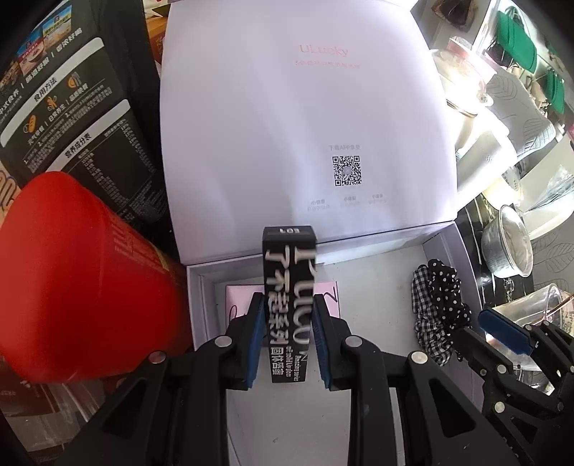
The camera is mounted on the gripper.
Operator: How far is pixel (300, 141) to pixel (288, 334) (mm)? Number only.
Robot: 113
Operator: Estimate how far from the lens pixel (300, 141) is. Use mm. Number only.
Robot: 121
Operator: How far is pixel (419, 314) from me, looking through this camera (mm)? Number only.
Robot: 166
